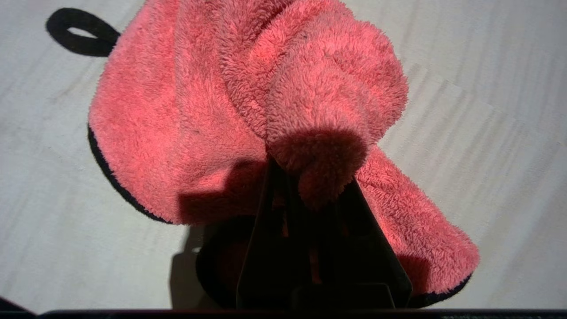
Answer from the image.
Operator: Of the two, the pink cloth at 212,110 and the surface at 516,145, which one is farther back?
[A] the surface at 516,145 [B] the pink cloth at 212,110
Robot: A
